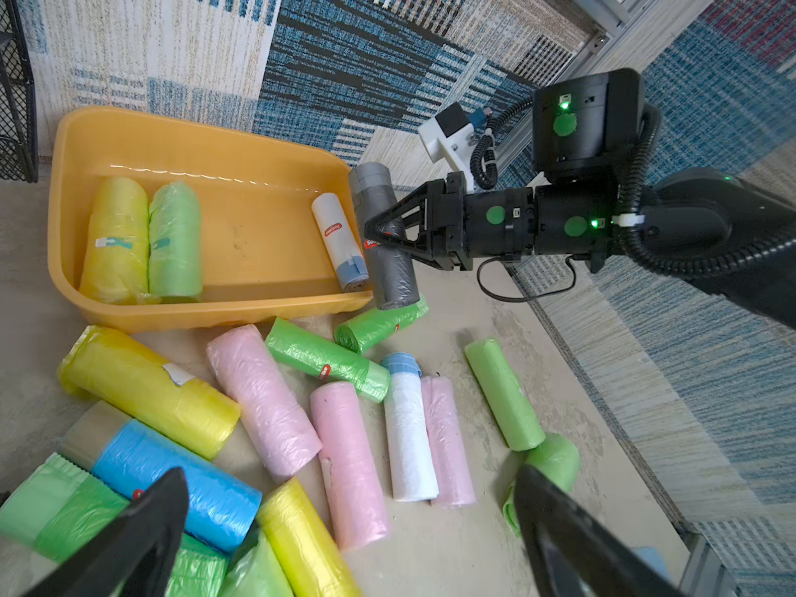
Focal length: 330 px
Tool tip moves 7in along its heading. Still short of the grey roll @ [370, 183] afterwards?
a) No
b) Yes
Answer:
b
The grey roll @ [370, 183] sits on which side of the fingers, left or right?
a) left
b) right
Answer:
b
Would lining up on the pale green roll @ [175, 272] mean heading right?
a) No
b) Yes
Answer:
a
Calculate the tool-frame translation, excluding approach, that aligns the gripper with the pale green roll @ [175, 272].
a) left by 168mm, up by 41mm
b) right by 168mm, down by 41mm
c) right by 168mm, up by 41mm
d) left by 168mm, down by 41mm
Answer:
d
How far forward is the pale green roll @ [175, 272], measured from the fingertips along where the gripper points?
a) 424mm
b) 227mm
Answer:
b
